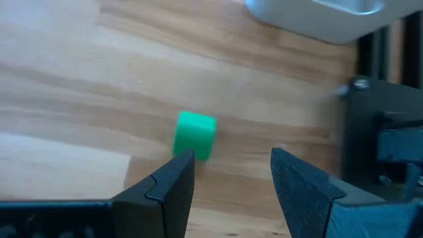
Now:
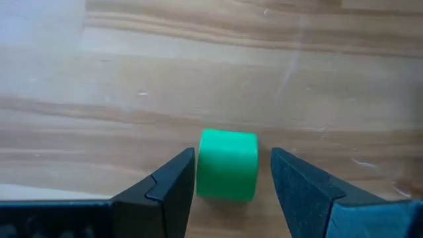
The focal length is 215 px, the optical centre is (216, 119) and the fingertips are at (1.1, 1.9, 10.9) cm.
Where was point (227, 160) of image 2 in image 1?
[195, 131]
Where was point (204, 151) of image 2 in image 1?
[180, 125]
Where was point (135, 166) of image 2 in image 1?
[129, 132]
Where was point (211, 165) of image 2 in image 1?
[185, 133]
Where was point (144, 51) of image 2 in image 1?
[142, 50]
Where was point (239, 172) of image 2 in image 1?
[202, 138]
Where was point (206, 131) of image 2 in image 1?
[182, 112]
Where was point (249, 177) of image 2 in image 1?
[207, 145]
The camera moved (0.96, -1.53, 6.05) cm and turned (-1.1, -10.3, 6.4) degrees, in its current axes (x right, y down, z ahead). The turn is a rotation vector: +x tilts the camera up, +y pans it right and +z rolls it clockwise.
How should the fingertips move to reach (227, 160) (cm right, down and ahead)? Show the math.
Match in image 1: (195, 131)
Lens distortion: small
With the camera's turn undone = (195, 131) rotated by (1.1, 10.3, -6.4) degrees = (235, 127)
Disparity in y = 127 - 160 = -33 px
Pixels from centre = 127 - 119 = 8 px
Depth = (focal length * move down - pixels from centre * move ahead) / disparity = (215 * (-1.53) - 8 * 6.05) / (-33) = (-328.95 - 48.4) / (-33) = -377.35 / (-33) = 11.4 cm
Right of the camera = (x - centre x) * depth / focal length = (227 - 216) * 11.4 / 215 = 0.6 cm
Down from the camera = (y - centre y) * depth / focal length = (160 - 119) * 11.4 / 215 = 2.2 cm
From the fingertips = (right, down, depth) - fingertips = (0.6, 2.2, 11.4) - (1.1, 1.9, 10.9) = (-0.5, 0.3, 0.5) cm
Is that point where the fingertips would close? yes
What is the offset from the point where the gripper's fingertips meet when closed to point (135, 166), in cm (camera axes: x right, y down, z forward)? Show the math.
Match in image 1: (129, 132)
Lens distortion: small
With the camera's turn undone = (129, 132) rotated by (1.1, 10.3, -6.4) degrees = (173, 134)
Disparity in x = 173 - 135 = 38 px
Pixels from centre = 173 - 216 = -43 px
Depth = (focal length * move right - pixels from centre * move ahead) / disparity = (215 * 0.96 - (-43) * 6.05) / 38 = (206.4 - (-260.15)) / 38 = 466.55 / 38 = 12.3 cm
Right of the camera = (x - centre x) * depth / focal length = (135 - 216) * 12.3 / 215 = -4.6 cm
Down from the camera = (y - centre y) * depth / focal length = (166 - 119) * 12.3 / 215 = 2.7 cm
From the fingertips = (right, down, depth) - fingertips = (-4.6, 2.7, 12.3) - (1.1, 1.9, 10.9) = (-5.7, 0.8, 1.4) cm
Is that point where the fingertips would close? no
